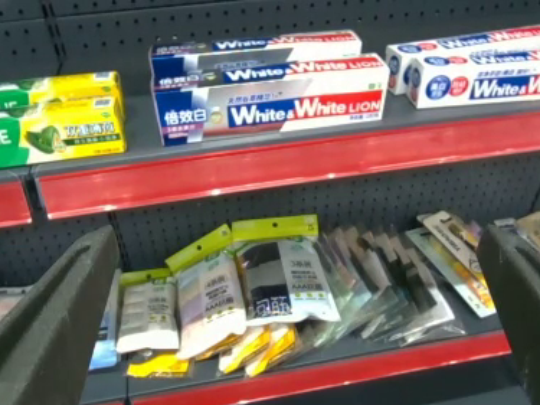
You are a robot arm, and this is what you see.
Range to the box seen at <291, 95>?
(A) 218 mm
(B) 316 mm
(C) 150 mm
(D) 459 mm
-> (D) 459 mm
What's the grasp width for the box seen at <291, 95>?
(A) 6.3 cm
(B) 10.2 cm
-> (A) 6.3 cm
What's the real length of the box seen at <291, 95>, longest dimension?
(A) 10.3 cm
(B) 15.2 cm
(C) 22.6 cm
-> (C) 22.6 cm
